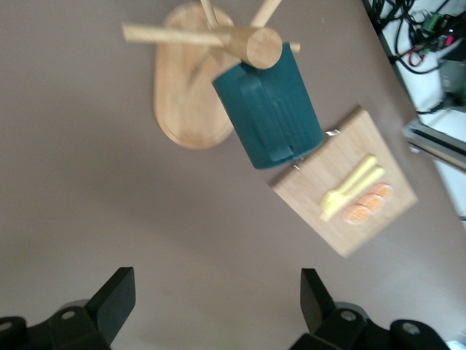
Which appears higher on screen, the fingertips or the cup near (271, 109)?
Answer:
the cup near (271, 109)
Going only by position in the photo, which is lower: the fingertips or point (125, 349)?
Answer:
point (125, 349)
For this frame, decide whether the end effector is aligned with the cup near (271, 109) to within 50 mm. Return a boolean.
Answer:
false
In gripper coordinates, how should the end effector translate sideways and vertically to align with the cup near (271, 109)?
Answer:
right 39 mm / up 111 mm
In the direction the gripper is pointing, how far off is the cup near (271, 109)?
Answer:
74 mm
